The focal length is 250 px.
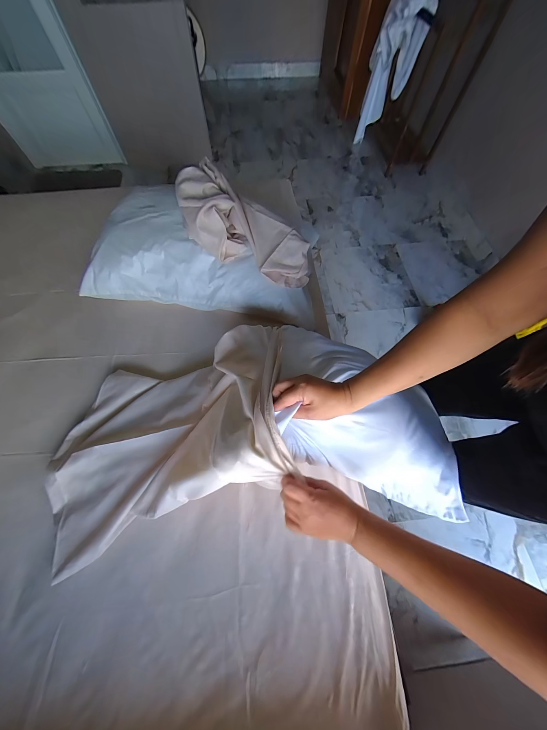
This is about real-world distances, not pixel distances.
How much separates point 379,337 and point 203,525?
1183 mm

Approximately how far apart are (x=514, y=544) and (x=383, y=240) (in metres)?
1.680

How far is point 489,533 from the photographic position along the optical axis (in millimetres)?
984

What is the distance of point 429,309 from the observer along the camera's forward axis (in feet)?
4.554

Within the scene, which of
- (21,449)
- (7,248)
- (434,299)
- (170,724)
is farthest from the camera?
(434,299)

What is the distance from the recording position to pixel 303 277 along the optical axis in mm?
656

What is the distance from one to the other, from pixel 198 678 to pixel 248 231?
90.6 centimetres

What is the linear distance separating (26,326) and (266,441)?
0.794 m

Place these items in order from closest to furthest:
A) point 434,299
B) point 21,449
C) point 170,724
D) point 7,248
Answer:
point 170,724
point 21,449
point 7,248
point 434,299

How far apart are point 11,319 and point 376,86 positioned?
8.692ft

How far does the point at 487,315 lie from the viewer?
302mm

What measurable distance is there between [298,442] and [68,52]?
2.776 metres

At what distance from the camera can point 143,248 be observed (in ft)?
2.142

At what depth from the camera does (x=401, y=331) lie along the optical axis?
132.9 cm

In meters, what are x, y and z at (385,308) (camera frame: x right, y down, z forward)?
(0.645, -0.327, 1.409)

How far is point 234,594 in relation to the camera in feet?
1.496

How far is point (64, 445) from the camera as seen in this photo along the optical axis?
535 mm

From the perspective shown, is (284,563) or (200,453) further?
(284,563)

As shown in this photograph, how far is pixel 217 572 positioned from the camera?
18.53 inches

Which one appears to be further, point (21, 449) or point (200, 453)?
point (21, 449)

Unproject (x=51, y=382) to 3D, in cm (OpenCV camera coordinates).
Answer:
(-57.1, 4.5, 62.9)

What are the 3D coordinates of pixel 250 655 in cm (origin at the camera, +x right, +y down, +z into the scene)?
(-4.0, 49.8, 42.0)

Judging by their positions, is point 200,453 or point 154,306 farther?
point 154,306
